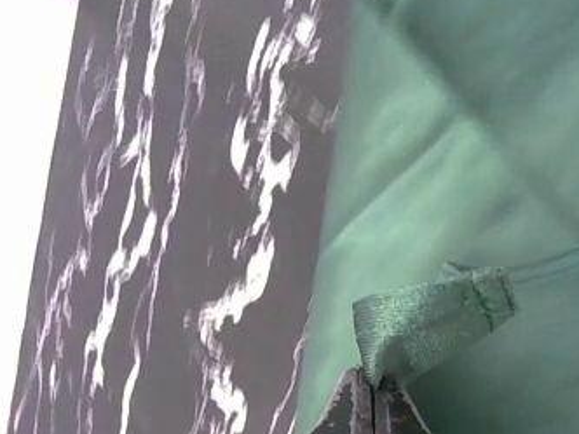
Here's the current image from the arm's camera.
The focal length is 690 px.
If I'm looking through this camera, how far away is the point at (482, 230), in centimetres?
26.4
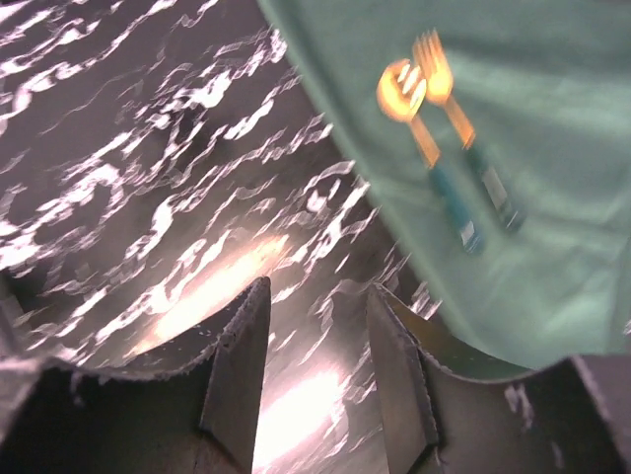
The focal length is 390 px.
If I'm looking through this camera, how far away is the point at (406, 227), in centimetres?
34.3
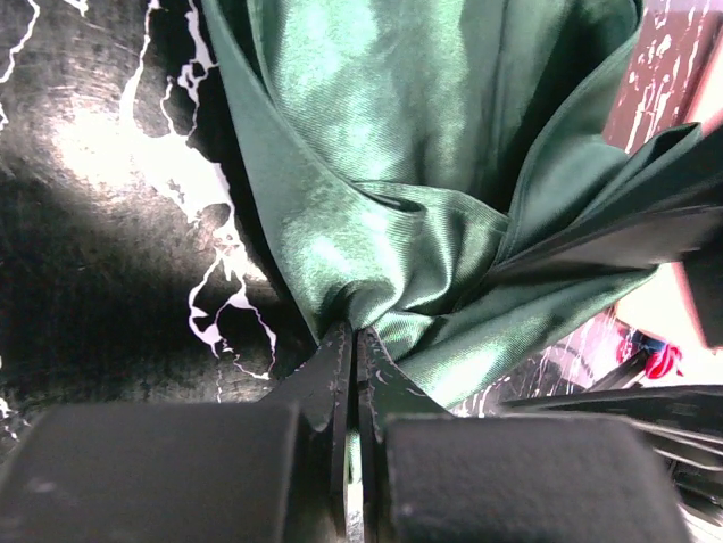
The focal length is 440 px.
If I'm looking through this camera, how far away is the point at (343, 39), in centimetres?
12.5
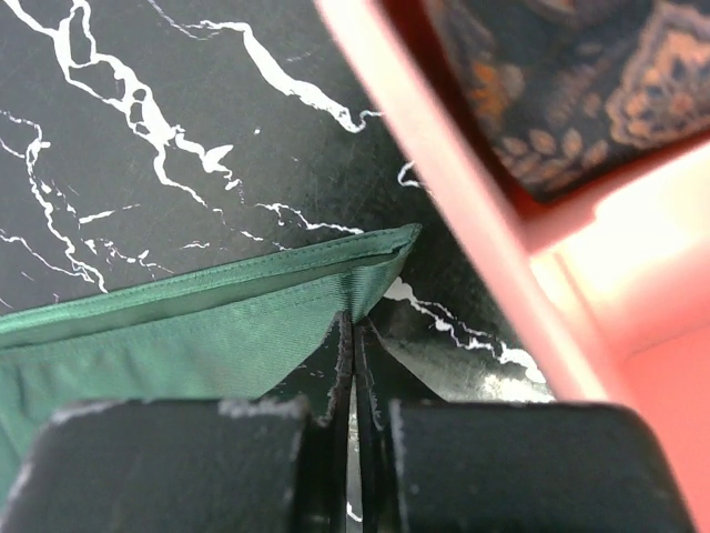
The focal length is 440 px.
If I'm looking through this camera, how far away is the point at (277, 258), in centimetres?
15.4
